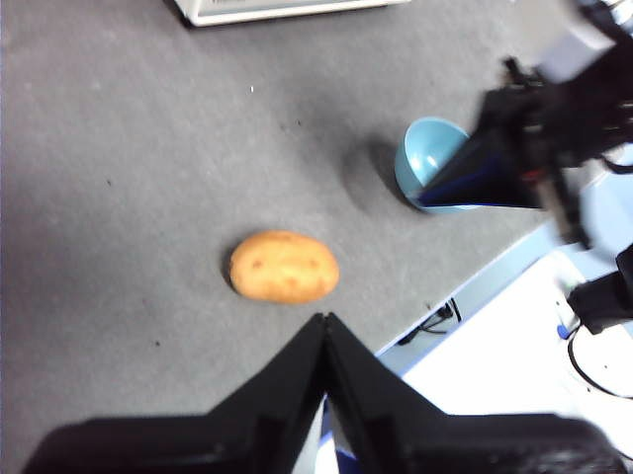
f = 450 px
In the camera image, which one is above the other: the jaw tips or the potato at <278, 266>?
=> the potato at <278, 266>
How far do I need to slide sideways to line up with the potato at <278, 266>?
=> left by 4.0 centimeters
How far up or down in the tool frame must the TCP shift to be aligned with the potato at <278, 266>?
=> down by 8.5 centimeters
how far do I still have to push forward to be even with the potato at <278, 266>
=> 24.4 centimeters
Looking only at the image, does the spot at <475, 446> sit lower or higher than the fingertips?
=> lower
